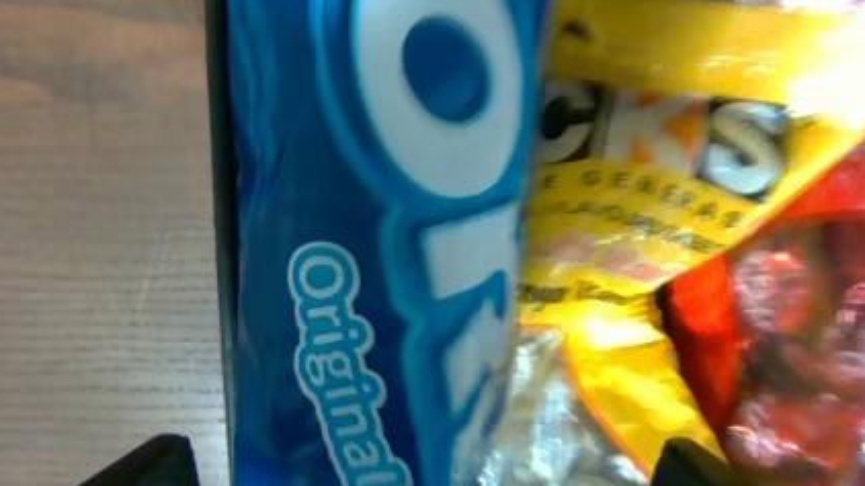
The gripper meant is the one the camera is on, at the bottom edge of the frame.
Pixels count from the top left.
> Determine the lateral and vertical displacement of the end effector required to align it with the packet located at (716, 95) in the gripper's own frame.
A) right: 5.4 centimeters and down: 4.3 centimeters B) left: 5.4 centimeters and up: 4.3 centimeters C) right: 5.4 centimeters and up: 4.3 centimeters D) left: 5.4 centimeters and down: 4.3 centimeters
C) right: 5.4 centimeters and up: 4.3 centimeters
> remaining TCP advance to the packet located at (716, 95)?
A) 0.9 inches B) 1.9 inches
B) 1.9 inches
